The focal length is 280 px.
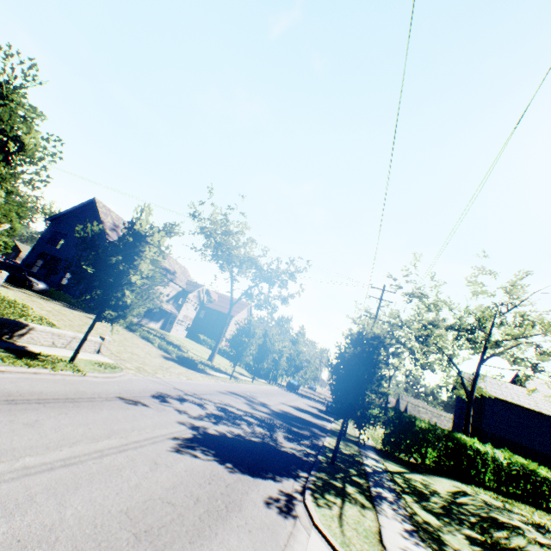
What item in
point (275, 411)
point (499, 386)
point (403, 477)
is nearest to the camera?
point (403, 477)

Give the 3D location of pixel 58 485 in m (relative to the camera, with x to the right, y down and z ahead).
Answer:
(-3.47, 3.36, 4.40)

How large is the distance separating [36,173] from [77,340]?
9117 millimetres

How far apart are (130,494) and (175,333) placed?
132 ft

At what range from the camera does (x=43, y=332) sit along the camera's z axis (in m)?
12.0

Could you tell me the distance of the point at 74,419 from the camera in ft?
22.2

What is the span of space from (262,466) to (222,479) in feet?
7.57

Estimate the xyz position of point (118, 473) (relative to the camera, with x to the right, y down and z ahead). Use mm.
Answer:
(-3045, 3830, 5340)

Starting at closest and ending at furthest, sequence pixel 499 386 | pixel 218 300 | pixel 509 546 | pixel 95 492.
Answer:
1. pixel 95 492
2. pixel 509 546
3. pixel 499 386
4. pixel 218 300

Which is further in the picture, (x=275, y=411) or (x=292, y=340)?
(x=292, y=340)

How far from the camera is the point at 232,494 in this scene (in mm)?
6199

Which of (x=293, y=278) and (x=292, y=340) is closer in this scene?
(x=293, y=278)

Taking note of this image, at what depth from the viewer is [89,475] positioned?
4.94 m

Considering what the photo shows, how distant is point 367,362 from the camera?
11.9 m

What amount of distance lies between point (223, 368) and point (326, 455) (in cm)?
2392

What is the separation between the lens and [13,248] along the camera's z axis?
3127 inches

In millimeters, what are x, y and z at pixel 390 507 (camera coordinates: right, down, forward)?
(3826, 7724, 9172)

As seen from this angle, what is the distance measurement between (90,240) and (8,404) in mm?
6502

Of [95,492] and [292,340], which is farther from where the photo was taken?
[292,340]

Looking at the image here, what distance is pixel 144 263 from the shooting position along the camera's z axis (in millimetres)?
11555

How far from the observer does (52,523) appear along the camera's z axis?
3703 mm

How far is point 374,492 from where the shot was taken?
10000mm

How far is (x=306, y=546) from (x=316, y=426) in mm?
15916
